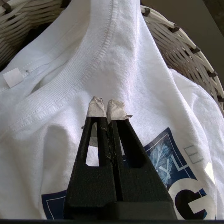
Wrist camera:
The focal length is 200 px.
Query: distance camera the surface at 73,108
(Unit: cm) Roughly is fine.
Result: I'd say 17cm.
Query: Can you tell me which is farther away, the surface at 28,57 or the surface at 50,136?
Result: The surface at 28,57.
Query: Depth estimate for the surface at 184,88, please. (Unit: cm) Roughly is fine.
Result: It's about 23cm away.
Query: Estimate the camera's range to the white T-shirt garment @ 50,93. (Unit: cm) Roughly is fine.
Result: It's roughly 17cm from the lens.
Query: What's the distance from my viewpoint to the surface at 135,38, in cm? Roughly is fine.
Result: It's 18cm away.
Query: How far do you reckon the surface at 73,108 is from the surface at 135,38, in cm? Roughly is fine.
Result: Just about 8cm.
